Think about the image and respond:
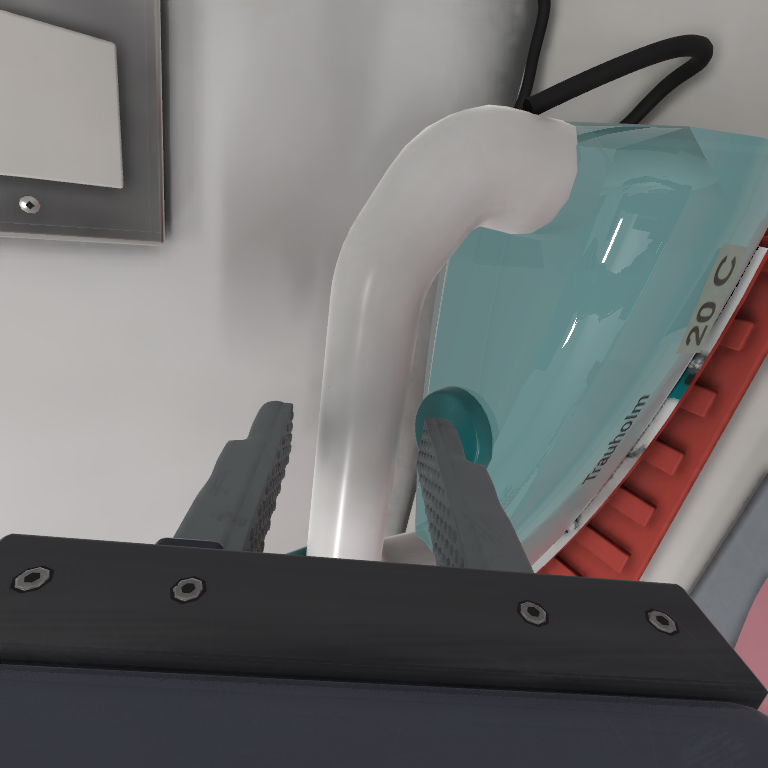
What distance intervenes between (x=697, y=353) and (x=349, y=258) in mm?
148

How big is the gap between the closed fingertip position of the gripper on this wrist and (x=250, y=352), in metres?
0.10

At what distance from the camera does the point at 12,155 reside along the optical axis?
14.3 centimetres

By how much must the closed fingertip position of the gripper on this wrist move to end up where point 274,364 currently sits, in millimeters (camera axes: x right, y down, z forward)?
(-51, -29, 89)

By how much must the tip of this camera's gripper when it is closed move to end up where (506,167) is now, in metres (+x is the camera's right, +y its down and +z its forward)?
(0.044, -0.079, -0.034)

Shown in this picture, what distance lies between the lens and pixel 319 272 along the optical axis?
0.797 feet

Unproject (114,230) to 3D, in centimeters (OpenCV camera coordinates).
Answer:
(-10.2, -5.8, 17.3)

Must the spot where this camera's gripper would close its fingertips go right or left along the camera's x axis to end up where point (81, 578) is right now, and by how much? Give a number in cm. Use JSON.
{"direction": "left", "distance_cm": 3.3}

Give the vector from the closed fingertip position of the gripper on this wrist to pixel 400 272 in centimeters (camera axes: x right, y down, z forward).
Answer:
(1.4, -4.9, -3.6)

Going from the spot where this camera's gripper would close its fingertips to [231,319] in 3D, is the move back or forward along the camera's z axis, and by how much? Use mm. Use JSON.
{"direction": "forward", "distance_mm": 63}

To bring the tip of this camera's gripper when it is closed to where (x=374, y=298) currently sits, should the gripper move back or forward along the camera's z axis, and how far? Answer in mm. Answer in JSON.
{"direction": "back", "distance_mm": 34}

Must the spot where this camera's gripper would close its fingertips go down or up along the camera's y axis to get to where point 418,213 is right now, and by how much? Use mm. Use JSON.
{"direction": "up", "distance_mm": 64}

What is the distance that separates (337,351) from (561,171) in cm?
8.8

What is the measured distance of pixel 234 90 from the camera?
184 mm

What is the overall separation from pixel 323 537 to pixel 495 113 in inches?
5.93

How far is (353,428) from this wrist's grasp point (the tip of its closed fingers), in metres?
0.02

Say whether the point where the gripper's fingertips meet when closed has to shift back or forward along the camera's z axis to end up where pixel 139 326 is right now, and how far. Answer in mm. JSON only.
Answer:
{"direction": "forward", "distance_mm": 40}

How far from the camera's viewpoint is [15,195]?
0.15m

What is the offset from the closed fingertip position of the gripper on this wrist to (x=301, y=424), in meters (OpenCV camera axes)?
(-0.041, 0.007, 0.119)

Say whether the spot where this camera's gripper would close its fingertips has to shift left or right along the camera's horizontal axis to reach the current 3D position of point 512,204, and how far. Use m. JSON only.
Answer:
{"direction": "right", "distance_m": 0.049}
